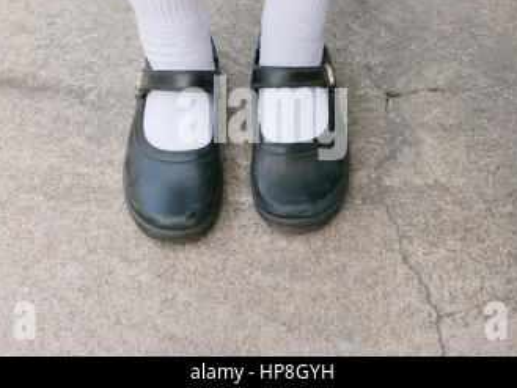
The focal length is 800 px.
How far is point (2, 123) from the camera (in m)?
0.834
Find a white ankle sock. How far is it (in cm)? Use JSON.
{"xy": [294, 46], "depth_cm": 75.0}
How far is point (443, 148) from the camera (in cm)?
81.9
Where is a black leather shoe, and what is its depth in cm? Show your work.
Location: (172, 173)
Edge pixels: (168, 71), (173, 241)
Apparent size = sqrt((173 - 168)^2 + (241 - 71)^2) = 170 px
Real size ≈ 15.9 cm
Depth = focal length * real size / apparent size = 800 * 15.9 / 170 = 74.8 cm
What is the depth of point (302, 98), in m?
0.767
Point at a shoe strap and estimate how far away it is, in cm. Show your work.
Location: (294, 76)
Edge pixels: (252, 79), (333, 74)
Apparent size = sqrt((333 - 252)^2 + (79 - 74)^2) = 81 px
Real size ≈ 7.8 cm
Depth = focal length * real size / apparent size = 800 * 7.8 / 81 = 77.0 cm
